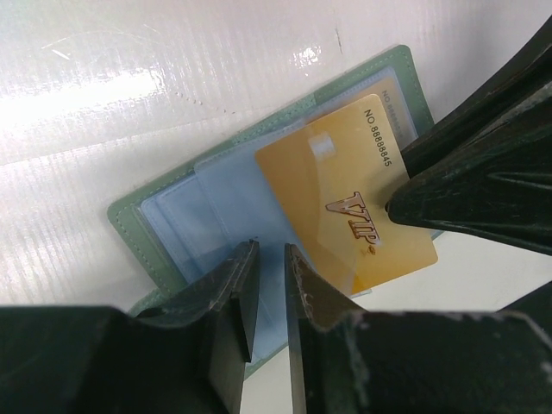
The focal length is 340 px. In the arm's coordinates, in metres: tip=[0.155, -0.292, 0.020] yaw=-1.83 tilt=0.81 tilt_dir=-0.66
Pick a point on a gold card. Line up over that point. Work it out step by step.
Gold card: at (334, 172)
Where the gripper would land: (266, 245)
Gap right in the image ≈ 0.025 m
Gap up in the image ≈ 0.033 m
Image right, in the arm's axes = (cos(yaw), sin(yaw)) = (cos(-1.83), sin(-1.83)) = (-0.256, -0.967)
Image up, in the arm's axes = (-sin(yaw), cos(yaw)) = (0.967, -0.256)
Move = gap right · image right + gap up · image up = 0.025 · (-0.256, -0.967) + 0.033 · (0.967, -0.256) = (0.026, -0.033) m
New position = tip + move = (0.155, -0.292) + (0.026, -0.033) = (0.181, -0.325) m
Length of the move = √(0.026² + (-0.033)²) = 0.042 m
Lined up already (within 0.02 m)? 0.042 ≥ 0.02, so no
